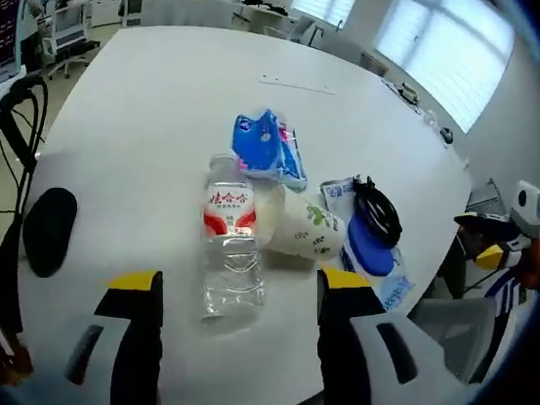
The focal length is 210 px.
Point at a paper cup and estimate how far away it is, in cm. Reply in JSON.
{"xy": [307, 232], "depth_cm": 17.4}
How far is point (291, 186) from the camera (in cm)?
26.6
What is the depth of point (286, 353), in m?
0.148
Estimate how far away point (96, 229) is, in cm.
17.8
